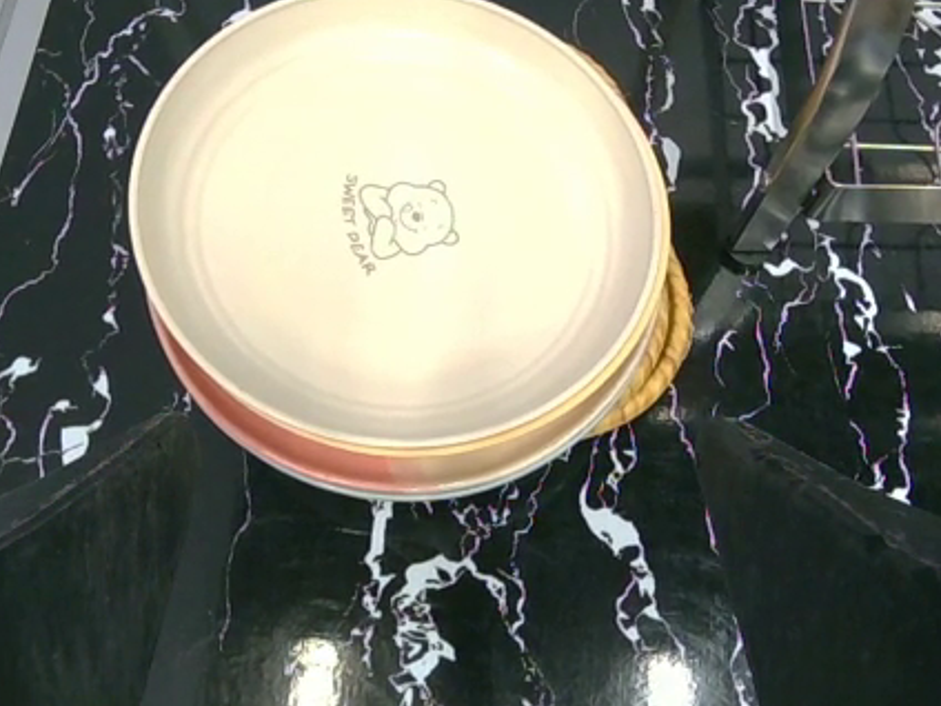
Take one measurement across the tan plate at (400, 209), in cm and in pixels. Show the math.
Real size ~ 19.6 cm
Opposite edges: (132, 216), (666, 216)
Size in the image = 666 - 132 = 534 px
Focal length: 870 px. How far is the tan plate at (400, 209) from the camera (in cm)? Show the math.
Distance = focal length * real size / size in the image = 870 * 19.6 / 534 = 31.9 cm
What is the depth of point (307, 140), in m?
0.343
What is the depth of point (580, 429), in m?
0.321
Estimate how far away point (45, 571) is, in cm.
9.5
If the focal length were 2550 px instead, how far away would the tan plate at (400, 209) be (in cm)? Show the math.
Distance = focal length * real size / size in the image = 2550 * 19.6 / 534 = 93.6 cm
